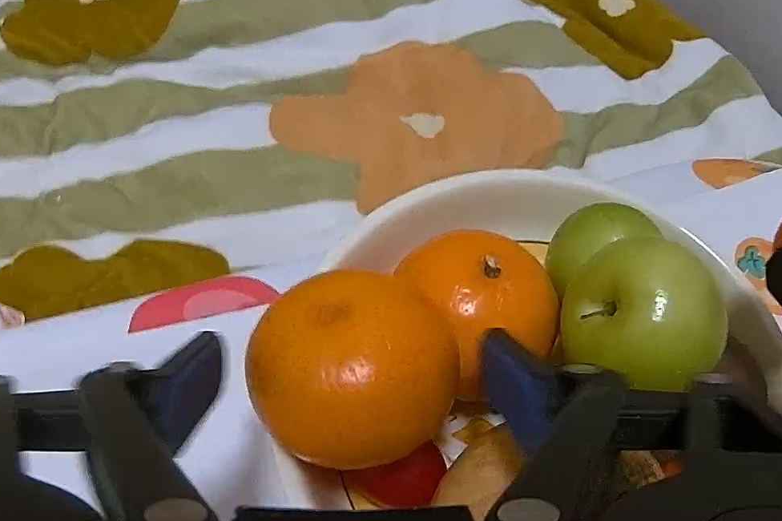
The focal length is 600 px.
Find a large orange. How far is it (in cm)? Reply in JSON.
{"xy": [349, 361], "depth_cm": 13.9}
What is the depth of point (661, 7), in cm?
70.7
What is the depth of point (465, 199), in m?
0.243
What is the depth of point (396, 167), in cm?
54.0
